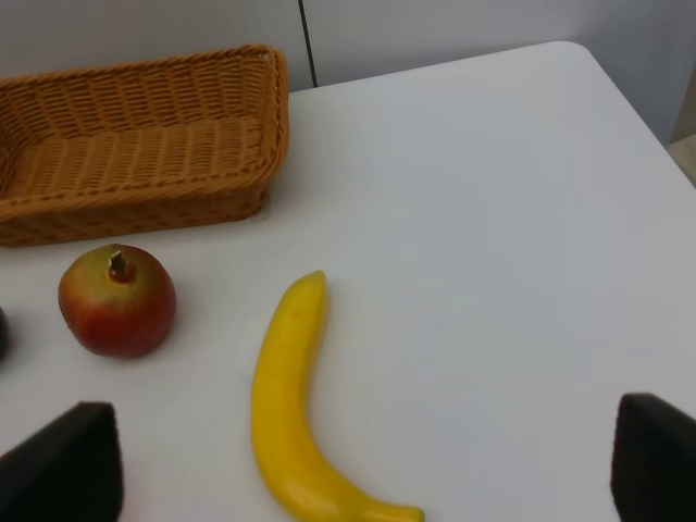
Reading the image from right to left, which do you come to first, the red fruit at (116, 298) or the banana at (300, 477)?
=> The banana
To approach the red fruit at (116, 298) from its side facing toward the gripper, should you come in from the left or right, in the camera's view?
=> Right
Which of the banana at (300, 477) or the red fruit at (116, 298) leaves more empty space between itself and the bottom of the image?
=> The red fruit
